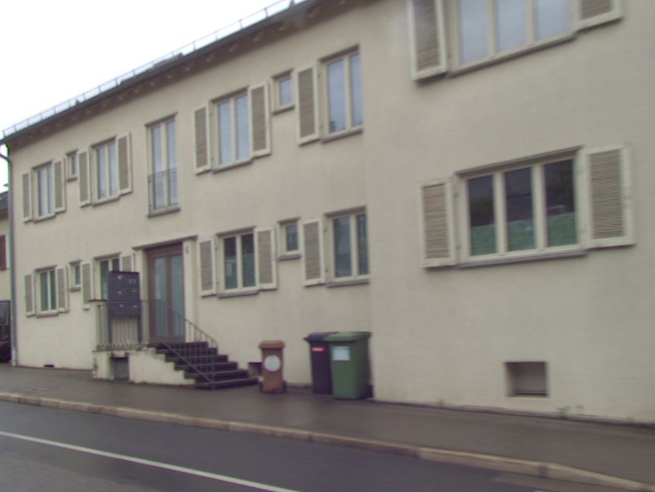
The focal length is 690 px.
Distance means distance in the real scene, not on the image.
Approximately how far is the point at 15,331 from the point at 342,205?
1209 cm

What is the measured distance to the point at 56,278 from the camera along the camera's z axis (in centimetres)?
1827

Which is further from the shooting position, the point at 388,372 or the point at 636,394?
the point at 388,372

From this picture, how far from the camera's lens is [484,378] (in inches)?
370

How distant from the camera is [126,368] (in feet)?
46.6

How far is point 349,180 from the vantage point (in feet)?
41.1

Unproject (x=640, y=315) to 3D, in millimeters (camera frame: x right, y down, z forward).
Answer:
(3691, 805, 8268)

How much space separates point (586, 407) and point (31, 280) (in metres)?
15.7

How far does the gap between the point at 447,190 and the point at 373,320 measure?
2222 millimetres

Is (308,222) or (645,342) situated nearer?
(645,342)

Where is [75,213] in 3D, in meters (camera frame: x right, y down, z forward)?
(-6.66, -0.83, 17.94)

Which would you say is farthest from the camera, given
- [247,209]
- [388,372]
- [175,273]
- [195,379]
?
[175,273]

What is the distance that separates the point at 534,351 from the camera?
8.99 metres

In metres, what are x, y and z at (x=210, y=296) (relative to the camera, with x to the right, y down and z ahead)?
(-2.49, 1.05, 14.47)

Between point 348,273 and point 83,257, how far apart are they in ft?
27.4

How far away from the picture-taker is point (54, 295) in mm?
18969

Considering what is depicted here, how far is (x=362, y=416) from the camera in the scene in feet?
31.2

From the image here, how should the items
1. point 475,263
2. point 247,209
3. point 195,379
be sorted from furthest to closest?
point 247,209 > point 195,379 > point 475,263

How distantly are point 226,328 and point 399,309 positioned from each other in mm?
5109

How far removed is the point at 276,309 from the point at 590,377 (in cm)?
646

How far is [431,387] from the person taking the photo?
989 centimetres

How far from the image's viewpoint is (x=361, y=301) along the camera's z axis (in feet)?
39.9

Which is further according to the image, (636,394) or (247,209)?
(247,209)
